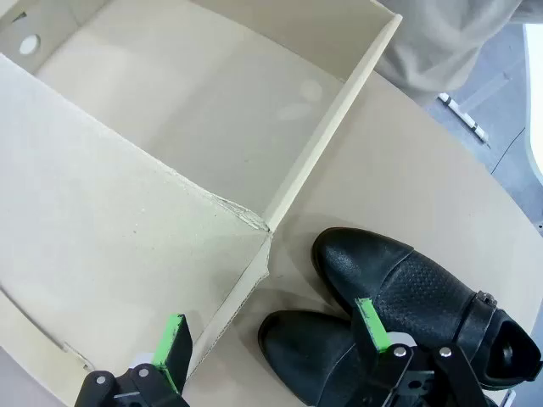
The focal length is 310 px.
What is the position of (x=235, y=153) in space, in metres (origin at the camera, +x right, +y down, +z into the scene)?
(-0.034, -0.054, 0.285)

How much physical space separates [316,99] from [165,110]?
157mm

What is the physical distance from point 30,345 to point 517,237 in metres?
0.575

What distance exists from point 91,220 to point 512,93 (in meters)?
2.456

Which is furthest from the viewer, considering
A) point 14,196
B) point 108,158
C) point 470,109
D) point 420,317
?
point 470,109

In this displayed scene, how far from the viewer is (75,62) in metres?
0.277

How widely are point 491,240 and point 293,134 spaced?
0.280 metres

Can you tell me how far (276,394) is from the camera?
0.246 metres

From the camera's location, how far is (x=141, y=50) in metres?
0.292

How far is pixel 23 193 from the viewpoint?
0.554 ft

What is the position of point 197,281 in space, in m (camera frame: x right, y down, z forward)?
(-0.039, 0.037, 0.156)

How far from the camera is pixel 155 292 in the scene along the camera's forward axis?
0.163 meters

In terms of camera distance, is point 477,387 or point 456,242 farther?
point 456,242

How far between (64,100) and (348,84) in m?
0.181

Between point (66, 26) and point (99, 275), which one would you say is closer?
point (99, 275)

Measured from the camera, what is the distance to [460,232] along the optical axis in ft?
1.018

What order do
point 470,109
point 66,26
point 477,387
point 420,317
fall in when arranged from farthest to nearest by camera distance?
point 470,109 → point 66,26 → point 420,317 → point 477,387

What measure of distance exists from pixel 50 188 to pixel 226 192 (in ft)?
0.500

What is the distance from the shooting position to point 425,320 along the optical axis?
216 mm

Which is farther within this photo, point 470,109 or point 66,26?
point 470,109

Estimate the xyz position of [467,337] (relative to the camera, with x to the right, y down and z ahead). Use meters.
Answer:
(0.155, 0.101, 0.195)

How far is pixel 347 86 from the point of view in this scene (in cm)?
18.7

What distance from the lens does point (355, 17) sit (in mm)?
228
